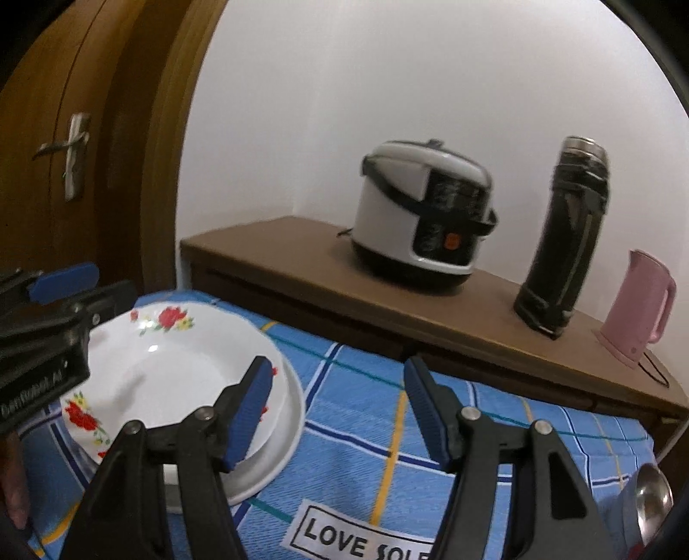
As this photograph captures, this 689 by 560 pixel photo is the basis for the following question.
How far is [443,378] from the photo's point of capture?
0.867ft

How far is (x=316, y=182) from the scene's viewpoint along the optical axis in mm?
669

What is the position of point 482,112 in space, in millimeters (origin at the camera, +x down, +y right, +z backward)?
(-458, 369, -468)

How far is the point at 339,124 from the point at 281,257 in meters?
0.459

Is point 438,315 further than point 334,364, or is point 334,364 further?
point 438,315

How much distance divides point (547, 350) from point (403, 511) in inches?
11.78

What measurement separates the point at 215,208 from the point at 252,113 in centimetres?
19.8

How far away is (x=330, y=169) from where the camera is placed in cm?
64.6

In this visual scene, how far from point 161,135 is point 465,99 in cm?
66.3

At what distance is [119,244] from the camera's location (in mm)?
305

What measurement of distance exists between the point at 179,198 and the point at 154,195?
0.051 metres

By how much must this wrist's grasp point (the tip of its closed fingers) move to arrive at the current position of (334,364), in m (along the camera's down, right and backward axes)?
(0.033, -0.003, -0.126)

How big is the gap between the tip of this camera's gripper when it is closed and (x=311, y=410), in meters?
0.093

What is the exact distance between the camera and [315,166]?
0.653 meters

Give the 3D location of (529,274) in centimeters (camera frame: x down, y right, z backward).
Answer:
(-3.5, 32.9, -36.0)

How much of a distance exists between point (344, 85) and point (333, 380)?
2.341 ft

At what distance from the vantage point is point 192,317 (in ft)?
0.719

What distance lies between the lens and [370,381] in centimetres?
24.2

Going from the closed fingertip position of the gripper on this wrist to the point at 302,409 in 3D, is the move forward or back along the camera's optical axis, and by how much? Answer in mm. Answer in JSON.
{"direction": "forward", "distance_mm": 59}

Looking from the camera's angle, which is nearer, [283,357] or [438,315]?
[283,357]

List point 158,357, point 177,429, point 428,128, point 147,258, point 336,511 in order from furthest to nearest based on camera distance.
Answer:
point 428,128, point 147,258, point 158,357, point 336,511, point 177,429

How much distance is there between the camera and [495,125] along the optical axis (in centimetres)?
47.0

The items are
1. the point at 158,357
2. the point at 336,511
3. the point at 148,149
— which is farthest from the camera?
the point at 148,149

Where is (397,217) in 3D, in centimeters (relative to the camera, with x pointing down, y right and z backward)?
(-9.9, 7.9, -32.5)

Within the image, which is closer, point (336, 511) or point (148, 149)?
point (336, 511)

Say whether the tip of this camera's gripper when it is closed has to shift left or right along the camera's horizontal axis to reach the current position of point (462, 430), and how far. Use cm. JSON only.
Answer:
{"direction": "right", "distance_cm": 3.9}

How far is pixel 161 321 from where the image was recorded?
204mm
